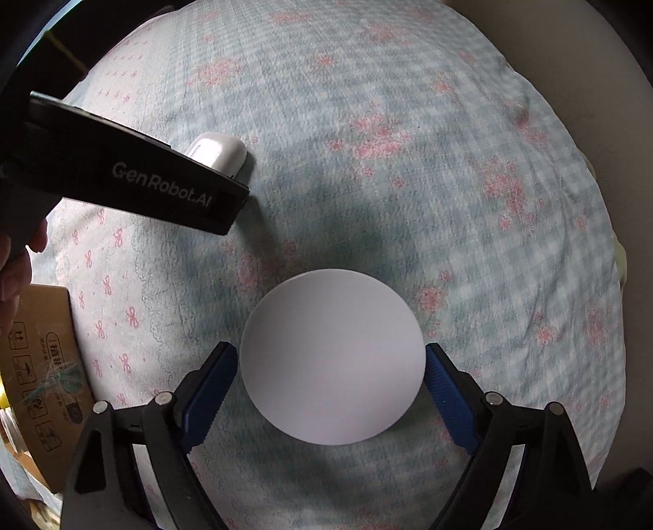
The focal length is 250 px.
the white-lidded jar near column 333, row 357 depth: 8.6 centimetres
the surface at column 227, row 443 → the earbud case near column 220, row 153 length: 17.6 centimetres
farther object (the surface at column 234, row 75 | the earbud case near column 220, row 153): the surface at column 234, row 75
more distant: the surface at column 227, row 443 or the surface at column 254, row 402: the surface at column 227, row 443
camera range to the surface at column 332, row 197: 13.6 centimetres
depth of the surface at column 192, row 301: 13.3 centimetres
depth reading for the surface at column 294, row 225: 13.6 centimetres
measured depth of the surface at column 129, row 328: 13.2 centimetres
